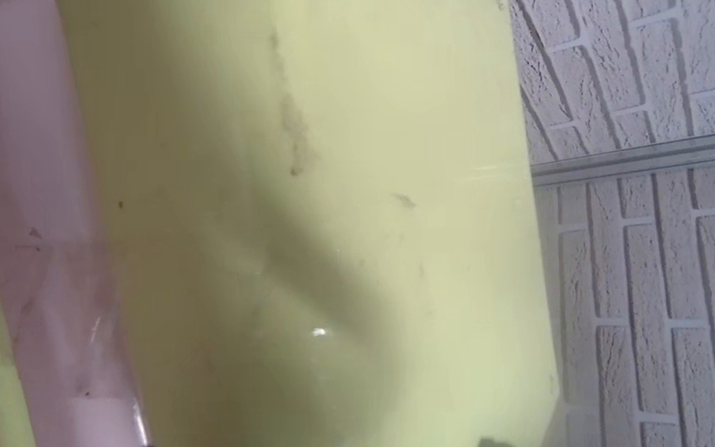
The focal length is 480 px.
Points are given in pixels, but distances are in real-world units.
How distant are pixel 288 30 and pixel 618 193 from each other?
811 mm

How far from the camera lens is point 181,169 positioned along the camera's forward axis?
0.325 ft

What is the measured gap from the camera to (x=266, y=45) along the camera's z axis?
9.5 centimetres

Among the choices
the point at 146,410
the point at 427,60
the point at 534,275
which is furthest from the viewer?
the point at 534,275

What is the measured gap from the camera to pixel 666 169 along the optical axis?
75.7 centimetres

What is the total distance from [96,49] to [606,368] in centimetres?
79.2

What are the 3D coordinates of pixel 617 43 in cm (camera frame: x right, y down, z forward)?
(31.6, -20.8, 59.9)

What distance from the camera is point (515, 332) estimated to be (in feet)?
0.66

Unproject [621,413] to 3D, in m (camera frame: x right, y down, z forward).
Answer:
(0.362, 0.242, 0.715)

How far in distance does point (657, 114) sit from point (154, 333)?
0.77 metres

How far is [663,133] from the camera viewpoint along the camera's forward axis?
733 millimetres

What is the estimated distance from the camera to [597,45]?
0.61 meters

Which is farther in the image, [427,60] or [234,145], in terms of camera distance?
[427,60]

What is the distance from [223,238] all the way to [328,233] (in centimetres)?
2.2

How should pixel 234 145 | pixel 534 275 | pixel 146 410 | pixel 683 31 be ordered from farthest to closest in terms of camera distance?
pixel 683 31
pixel 534 275
pixel 146 410
pixel 234 145

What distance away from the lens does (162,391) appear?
11.9 cm

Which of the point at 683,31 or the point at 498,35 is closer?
the point at 498,35

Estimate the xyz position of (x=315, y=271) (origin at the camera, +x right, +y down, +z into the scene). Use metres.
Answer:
(-0.009, 0.009, 0.103)

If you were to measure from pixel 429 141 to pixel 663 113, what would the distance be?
0.70 m

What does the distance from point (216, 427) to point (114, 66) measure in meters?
0.08

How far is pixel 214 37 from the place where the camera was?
93 mm

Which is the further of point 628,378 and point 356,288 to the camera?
point 628,378

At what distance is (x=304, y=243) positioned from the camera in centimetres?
10.1
